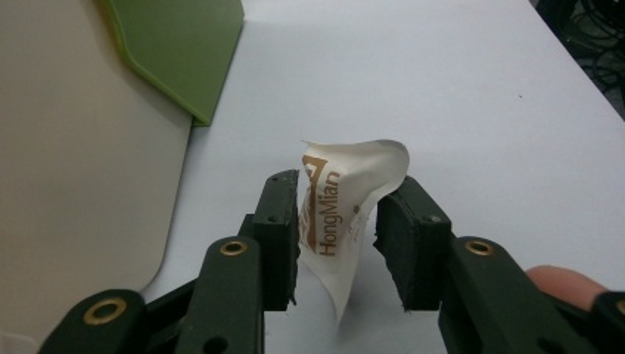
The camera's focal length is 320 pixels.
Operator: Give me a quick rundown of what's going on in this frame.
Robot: A dark two-jaw gripper has a crumpled white paper or packet with brown print between its jaws, over a white surface. A beige panel-like object and a green piece are at the left, with dark cables in the top right corner. Part of a fingertip shows at the lower right.
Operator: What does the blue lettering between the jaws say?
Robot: It's brown, not blue, and reads HongMian.
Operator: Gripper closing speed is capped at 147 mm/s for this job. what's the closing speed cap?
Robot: 147 mm/s
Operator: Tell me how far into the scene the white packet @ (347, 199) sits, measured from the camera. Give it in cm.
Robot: approximately 8.9 cm
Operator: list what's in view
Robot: gripper jaws, white printed packet, green piece, beige panel, white surface, dark cables, fingertip
